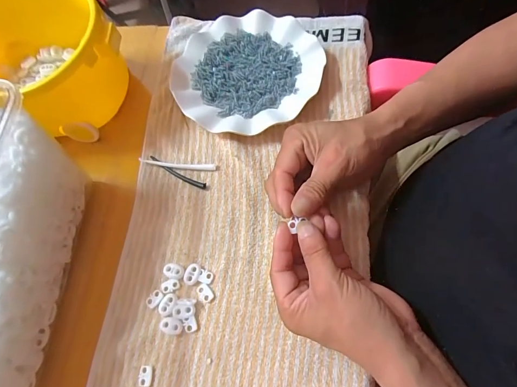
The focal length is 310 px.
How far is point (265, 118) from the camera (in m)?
0.39
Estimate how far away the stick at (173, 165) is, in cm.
37.3
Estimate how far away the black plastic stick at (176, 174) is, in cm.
37.3
